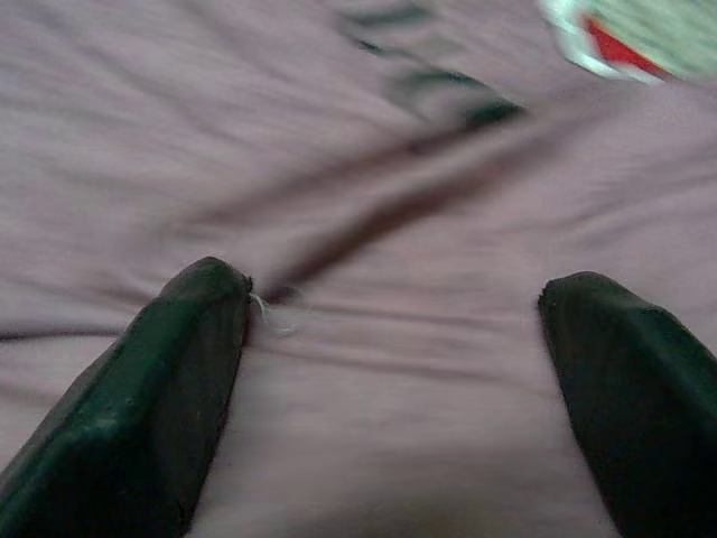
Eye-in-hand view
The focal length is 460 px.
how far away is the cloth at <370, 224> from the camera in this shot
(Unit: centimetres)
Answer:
Approximately 10.9cm.
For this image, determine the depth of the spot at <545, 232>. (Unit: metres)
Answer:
Approximately 0.118m.
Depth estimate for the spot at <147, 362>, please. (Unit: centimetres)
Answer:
Approximately 6.2cm.
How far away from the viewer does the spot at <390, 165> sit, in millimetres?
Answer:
Approximately 117mm.
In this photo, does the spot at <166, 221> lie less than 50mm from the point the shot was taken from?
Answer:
Nope.
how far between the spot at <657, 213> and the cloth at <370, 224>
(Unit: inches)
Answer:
Approximately 3.3in.
